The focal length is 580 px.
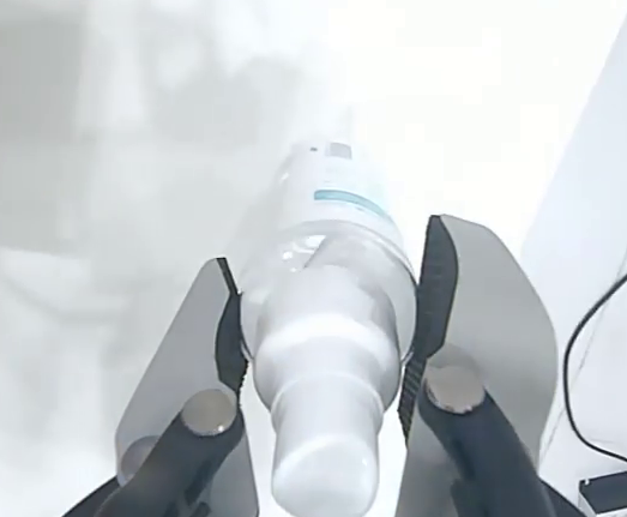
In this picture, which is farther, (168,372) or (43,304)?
(43,304)

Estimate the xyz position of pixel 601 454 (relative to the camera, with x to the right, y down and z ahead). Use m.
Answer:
(0.520, 0.365, 1.031)

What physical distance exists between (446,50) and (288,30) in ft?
0.233

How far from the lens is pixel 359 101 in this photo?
26.0 centimetres

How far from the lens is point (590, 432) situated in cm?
101.6

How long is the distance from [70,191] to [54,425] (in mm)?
130

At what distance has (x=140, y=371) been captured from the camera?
306 millimetres

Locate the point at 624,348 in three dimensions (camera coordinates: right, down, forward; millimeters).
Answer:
(530, 164, 966)

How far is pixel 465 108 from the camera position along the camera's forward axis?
263 mm

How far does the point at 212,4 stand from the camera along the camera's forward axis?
241mm

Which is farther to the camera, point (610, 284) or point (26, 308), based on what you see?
point (610, 284)

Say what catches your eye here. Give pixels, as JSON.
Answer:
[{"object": "clear plastic bottle", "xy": [325, 336]}]

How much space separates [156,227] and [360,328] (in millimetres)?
202

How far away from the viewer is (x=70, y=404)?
31.2 centimetres

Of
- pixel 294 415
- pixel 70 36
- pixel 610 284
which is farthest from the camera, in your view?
pixel 610 284

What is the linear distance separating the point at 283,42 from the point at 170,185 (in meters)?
0.082

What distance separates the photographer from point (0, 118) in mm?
254

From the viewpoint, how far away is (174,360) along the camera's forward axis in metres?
0.104
